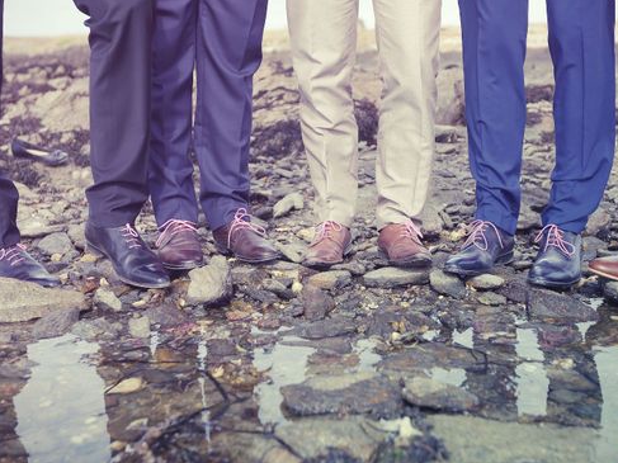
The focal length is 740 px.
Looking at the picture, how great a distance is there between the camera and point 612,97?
2.66 metres

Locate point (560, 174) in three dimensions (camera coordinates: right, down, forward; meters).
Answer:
(0.93, -0.21, 2.70)

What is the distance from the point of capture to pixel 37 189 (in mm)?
5009

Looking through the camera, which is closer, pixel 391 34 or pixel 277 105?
pixel 391 34

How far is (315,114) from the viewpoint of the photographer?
2886mm

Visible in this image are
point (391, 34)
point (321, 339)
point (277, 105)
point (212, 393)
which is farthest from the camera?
point (277, 105)

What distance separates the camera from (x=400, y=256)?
273cm

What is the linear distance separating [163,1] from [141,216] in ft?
4.89

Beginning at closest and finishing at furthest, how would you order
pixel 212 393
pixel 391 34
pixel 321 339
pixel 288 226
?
pixel 212 393 < pixel 321 339 < pixel 391 34 < pixel 288 226

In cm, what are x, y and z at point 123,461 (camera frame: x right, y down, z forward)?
(-38, 48, 156)

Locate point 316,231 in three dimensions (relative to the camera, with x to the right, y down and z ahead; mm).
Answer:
(31, 0, 2965)

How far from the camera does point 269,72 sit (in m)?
7.96

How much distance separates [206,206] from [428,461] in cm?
180

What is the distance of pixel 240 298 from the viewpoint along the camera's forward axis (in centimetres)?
264

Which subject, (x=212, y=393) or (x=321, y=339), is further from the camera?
(x=321, y=339)

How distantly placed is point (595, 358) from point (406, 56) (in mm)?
1306

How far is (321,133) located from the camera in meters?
2.89

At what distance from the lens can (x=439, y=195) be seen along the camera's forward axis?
4.03 metres

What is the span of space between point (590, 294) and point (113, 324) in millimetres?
1644

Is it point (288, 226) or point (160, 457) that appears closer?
point (160, 457)

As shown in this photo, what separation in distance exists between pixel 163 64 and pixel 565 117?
1.54 meters

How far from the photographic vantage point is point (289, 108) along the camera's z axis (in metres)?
6.48

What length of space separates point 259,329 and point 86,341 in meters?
0.53
